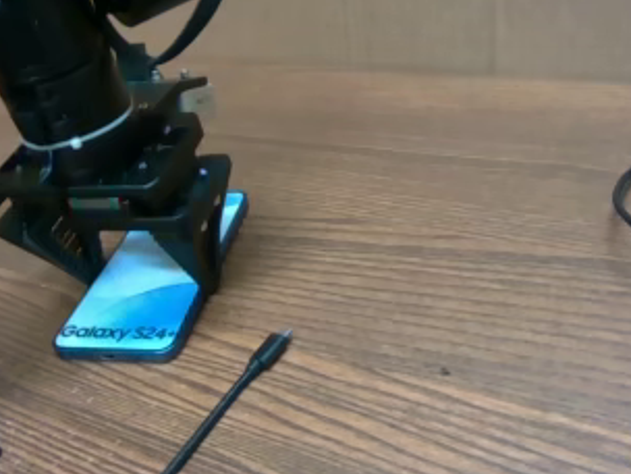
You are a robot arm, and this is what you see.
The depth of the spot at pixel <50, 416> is 0.34 meters.
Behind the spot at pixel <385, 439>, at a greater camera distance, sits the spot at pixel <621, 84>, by 0.26 meters.
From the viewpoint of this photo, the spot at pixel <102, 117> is 0.32 meters away.
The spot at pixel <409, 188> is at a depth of 0.47 meters.
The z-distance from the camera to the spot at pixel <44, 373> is 0.37 meters.
